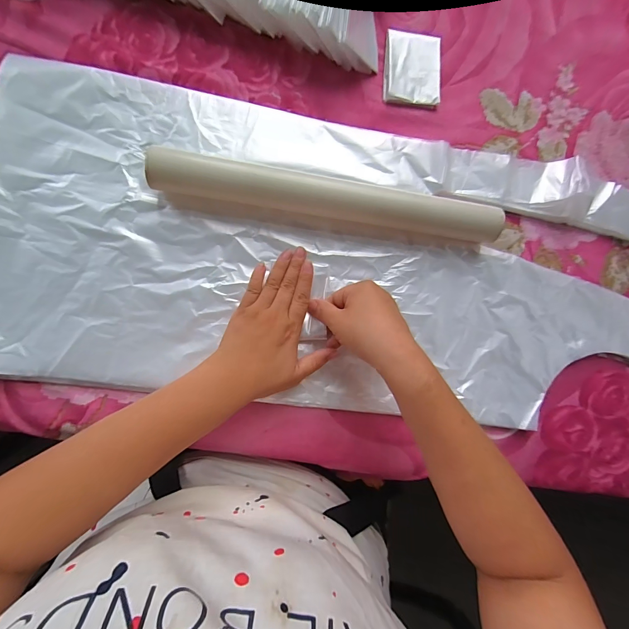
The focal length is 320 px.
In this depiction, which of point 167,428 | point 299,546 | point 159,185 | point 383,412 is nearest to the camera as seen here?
point 299,546

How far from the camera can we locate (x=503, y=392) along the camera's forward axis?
14.31 inches

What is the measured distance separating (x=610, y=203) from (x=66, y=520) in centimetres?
61.1

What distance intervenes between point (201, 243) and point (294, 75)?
0.697 feet

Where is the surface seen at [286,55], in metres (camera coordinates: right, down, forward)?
(-0.031, -0.284, 0.354)

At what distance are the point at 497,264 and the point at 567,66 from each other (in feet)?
0.870

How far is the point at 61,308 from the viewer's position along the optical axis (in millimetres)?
315

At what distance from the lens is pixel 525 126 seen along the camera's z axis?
38.6 centimetres

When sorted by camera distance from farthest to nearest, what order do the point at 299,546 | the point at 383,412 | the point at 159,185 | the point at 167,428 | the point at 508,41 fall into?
the point at 508,41, the point at 383,412, the point at 159,185, the point at 167,428, the point at 299,546

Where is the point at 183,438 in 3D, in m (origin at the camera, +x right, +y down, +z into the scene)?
(-0.108, 0.103, 0.268)

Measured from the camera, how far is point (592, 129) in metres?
0.397

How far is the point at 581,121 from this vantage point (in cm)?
39.4

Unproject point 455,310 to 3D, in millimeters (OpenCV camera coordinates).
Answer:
(158, -5, 363)

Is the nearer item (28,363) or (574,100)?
(28,363)

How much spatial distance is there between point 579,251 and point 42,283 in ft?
1.937

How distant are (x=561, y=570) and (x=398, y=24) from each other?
1.789 ft

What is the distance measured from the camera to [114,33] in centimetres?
32.7

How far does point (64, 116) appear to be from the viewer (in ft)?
1.028

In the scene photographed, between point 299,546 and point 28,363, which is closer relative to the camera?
point 299,546

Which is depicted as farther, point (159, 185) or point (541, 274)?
point (541, 274)

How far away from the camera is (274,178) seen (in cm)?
31.4

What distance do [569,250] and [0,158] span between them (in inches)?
24.04

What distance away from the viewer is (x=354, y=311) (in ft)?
0.962
